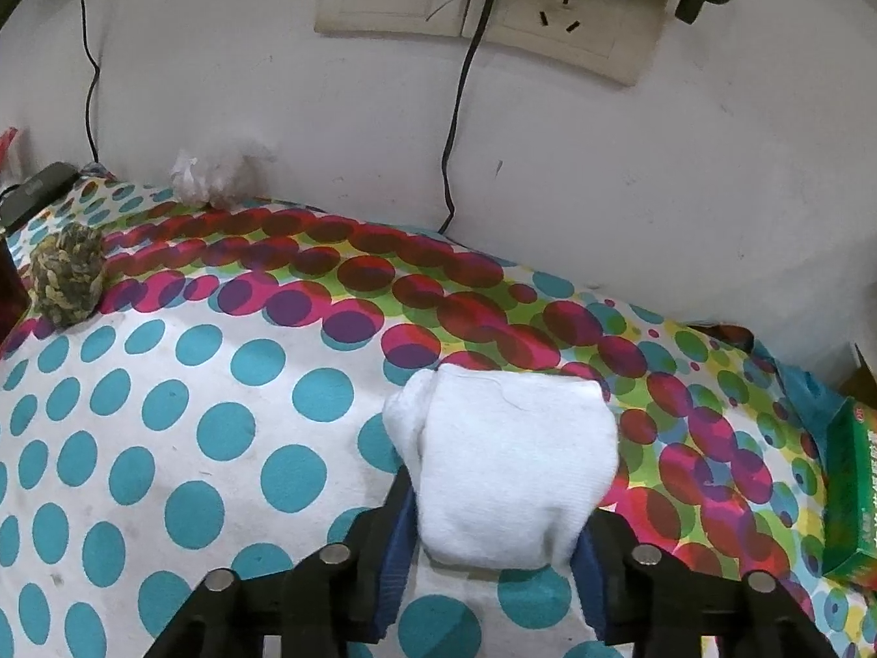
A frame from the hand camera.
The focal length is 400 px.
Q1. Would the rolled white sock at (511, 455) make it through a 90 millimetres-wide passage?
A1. Yes.

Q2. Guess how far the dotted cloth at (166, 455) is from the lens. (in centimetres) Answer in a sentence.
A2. The distance between the lens and the dotted cloth at (166, 455) is 10.9 centimetres.

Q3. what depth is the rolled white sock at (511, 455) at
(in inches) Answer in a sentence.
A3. In camera coordinates, the rolled white sock at (511, 455) has a depth of 3.7 inches.

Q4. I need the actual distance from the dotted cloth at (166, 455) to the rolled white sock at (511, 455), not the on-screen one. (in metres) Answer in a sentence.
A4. The actual distance between the dotted cloth at (166, 455) and the rolled white sock at (511, 455) is close to 0.125 metres.

